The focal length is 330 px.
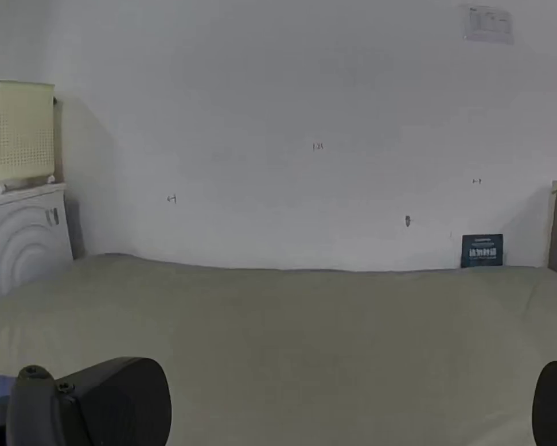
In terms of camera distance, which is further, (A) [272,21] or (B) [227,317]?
(A) [272,21]

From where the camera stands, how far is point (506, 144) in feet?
3.250

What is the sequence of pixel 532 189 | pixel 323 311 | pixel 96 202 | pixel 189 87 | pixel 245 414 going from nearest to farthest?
pixel 245 414 < pixel 323 311 < pixel 532 189 < pixel 189 87 < pixel 96 202

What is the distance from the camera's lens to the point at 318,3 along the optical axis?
1070mm

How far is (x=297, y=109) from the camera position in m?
1.178

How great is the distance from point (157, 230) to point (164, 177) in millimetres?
242

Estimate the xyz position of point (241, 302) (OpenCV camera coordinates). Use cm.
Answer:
(-11.8, 23.8, 97.8)

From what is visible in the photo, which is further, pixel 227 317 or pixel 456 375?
pixel 227 317

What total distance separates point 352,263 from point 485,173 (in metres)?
0.625

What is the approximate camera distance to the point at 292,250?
50.75 inches

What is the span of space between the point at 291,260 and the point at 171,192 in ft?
1.952

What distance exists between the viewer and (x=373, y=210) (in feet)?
3.864

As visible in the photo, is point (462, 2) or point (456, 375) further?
point (462, 2)

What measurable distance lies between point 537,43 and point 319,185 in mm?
1073

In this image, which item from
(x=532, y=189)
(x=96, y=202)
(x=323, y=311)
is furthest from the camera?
(x=96, y=202)

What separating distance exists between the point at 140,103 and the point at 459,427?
5.150 ft

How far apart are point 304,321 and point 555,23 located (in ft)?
4.883

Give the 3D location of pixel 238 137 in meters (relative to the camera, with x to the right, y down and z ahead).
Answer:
(-0.166, -0.331, 1.261)

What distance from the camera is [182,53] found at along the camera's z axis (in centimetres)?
125.7

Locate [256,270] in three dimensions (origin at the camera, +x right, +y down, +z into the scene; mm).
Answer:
(-89, 180, 1256)

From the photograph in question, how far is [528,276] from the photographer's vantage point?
0.892 metres

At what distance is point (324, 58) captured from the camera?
1110 millimetres

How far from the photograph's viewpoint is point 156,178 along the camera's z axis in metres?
1.397
